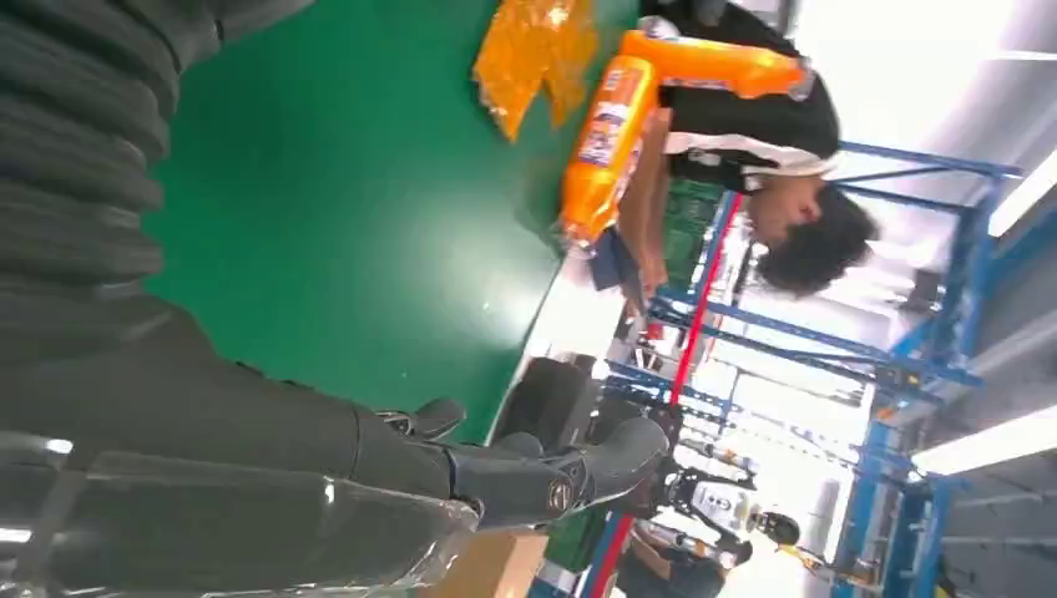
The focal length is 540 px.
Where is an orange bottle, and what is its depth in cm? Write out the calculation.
Pixel: (698, 62)
Opposite edges: (713, 87), (719, 43)
Span in pixels = √((719 - 713)² + (87 - 43)²) = 44 px
Physical span ≈ 6.1 cm
Depth = focal length × physical span / span in pixels = 540 × 6.1 / 44 = 74.9 cm
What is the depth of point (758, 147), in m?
0.99
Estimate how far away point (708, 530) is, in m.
2.93
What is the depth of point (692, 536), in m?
2.95
